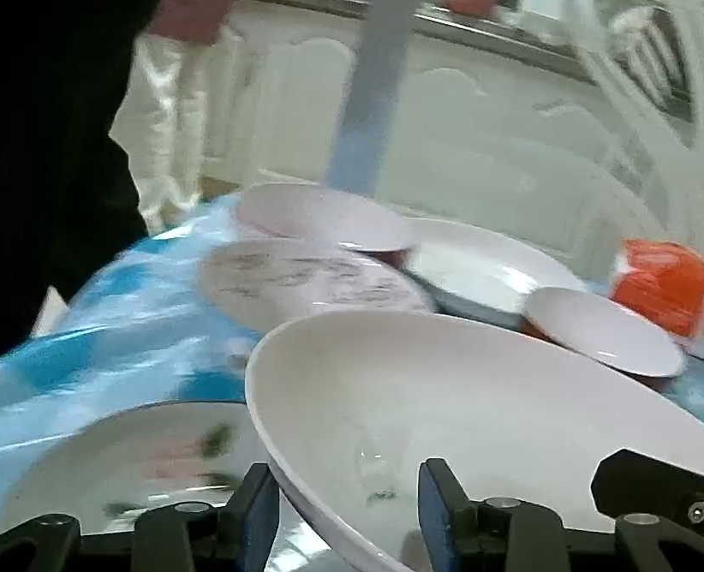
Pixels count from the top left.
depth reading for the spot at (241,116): 1.853 m
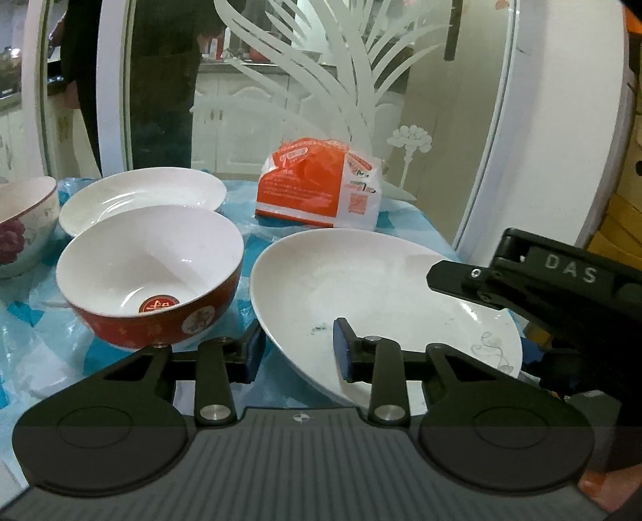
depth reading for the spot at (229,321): 0.170 m
